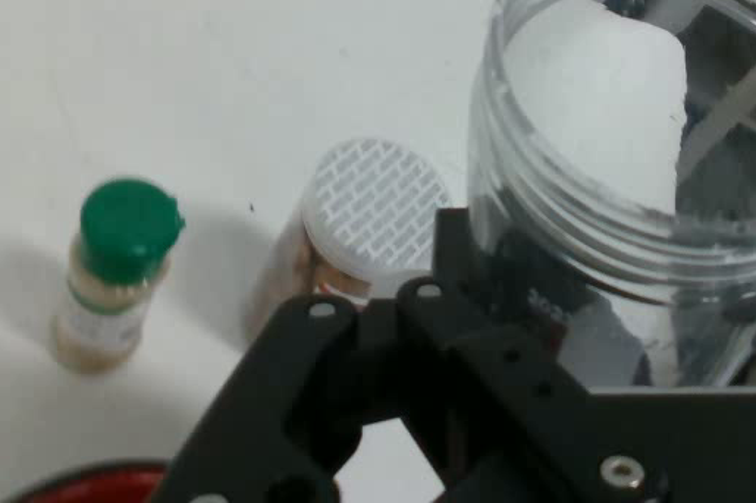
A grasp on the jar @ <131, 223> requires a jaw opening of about 3.3 centimeters.
